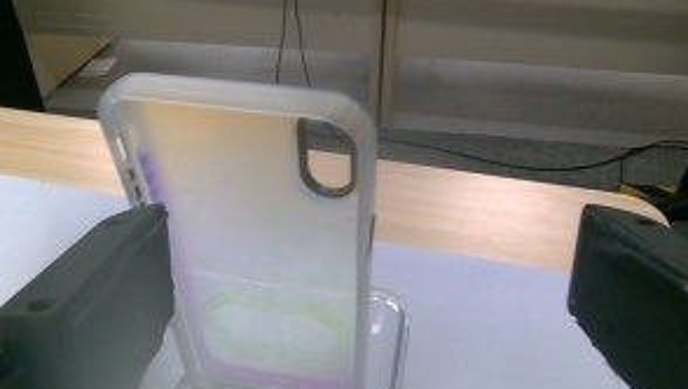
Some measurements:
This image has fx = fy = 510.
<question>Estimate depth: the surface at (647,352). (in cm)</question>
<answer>Roughly 7.9 cm.</answer>
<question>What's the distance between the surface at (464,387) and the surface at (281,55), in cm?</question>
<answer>I'd say 141.4 cm.</answer>
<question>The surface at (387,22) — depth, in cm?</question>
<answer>Its depth is about 136.4 cm.</answer>
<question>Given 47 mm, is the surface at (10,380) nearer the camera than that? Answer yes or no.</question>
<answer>no</answer>
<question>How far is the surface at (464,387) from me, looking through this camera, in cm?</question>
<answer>It's about 22.4 cm away.</answer>
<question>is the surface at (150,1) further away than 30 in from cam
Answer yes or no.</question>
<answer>yes</answer>
